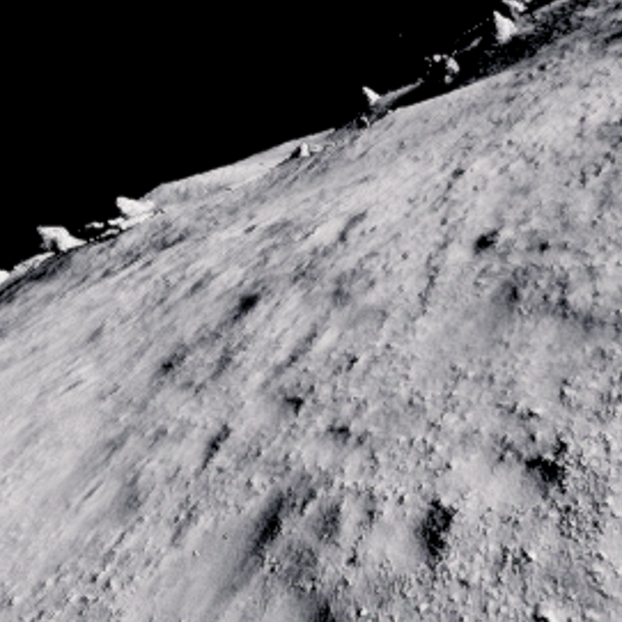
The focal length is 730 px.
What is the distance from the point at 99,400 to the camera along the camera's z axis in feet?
43.7

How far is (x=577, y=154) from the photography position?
13.3 m

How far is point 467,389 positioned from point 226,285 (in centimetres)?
974

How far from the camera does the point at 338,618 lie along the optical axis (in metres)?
6.13

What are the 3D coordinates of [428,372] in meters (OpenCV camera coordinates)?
(1.43, 0.70, 8.80)

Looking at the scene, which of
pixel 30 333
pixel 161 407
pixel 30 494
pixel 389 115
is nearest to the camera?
pixel 30 494

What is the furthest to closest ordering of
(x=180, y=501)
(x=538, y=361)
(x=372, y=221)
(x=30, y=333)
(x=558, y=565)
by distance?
1. (x=30, y=333)
2. (x=372, y=221)
3. (x=180, y=501)
4. (x=538, y=361)
5. (x=558, y=565)

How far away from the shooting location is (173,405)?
38.3 ft

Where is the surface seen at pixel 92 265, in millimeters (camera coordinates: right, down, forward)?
(-10233, -2517, 38022)

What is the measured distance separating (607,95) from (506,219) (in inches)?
266

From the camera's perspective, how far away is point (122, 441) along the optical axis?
11.3m

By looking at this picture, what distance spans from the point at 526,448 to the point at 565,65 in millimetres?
22982

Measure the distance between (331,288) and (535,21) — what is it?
6212cm

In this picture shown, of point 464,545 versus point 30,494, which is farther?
point 30,494

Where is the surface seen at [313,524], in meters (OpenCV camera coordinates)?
(0.09, 1.96, 7.37)

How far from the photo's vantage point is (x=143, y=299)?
19.3 metres

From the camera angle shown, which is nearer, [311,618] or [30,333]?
[311,618]

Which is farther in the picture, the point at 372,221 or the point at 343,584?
the point at 372,221

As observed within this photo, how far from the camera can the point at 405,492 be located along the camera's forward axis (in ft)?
23.1

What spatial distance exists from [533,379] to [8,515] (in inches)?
281

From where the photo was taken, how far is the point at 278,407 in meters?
9.99

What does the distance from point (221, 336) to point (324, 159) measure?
22.9 m

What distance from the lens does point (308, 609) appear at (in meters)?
6.40
